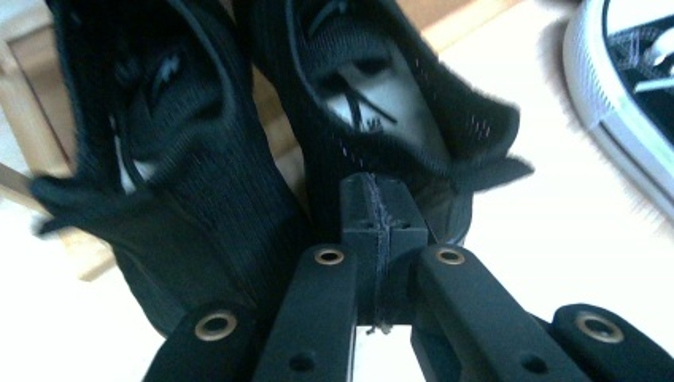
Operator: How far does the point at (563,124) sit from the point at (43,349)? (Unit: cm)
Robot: 33.9 centimetres
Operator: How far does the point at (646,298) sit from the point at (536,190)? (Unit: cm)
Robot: 7.9 centimetres
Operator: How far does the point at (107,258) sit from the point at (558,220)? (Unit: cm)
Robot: 26.2 centimetres
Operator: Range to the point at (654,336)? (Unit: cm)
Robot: 18.0 centimetres
